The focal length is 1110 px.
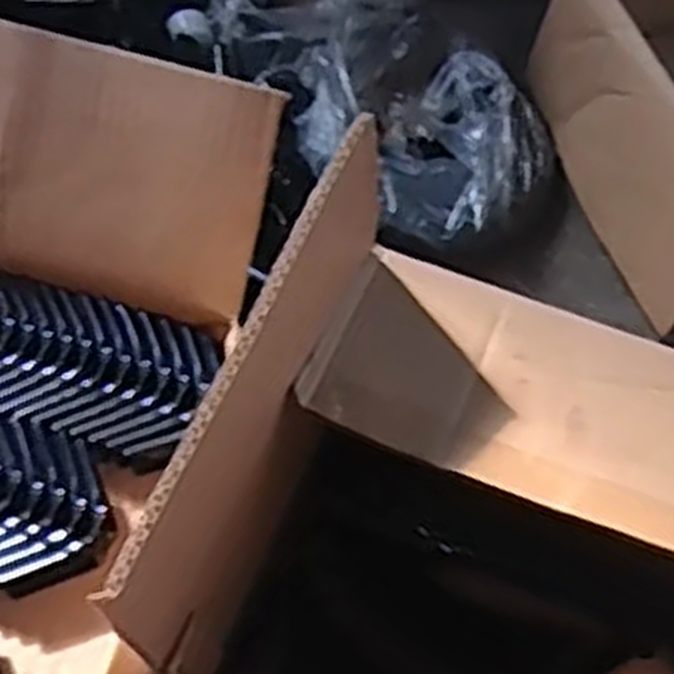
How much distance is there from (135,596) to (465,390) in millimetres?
221

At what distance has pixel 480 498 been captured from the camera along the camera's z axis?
0.721 m

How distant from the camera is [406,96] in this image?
2.978 feet

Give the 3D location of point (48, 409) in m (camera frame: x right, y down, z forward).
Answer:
(-0.166, 0.042, 0.669)

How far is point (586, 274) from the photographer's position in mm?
811

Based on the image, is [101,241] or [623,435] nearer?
[623,435]

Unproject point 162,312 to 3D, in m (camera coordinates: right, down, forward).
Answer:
(-0.103, -0.015, 0.675)

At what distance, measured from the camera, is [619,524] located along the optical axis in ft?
1.815

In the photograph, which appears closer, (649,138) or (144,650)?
(144,650)

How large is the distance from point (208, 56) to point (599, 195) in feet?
1.111

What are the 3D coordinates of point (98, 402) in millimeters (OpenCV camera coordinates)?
(-137, 37, 665)

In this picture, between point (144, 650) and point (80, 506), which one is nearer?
point (144, 650)

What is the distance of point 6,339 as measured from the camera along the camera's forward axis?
0.688 metres

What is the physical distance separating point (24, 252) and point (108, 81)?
118 mm

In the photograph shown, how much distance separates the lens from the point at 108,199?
664 mm

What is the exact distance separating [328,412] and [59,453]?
171 millimetres

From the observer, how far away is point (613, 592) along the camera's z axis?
27.26 inches

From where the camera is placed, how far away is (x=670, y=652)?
686 mm

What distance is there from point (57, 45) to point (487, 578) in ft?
1.362

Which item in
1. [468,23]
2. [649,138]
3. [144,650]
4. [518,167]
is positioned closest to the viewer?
[144,650]

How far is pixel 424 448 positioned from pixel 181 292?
176mm

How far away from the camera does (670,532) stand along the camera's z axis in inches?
21.60

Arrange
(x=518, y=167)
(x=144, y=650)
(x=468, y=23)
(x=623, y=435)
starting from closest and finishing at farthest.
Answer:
(x=144, y=650) < (x=623, y=435) < (x=518, y=167) < (x=468, y=23)
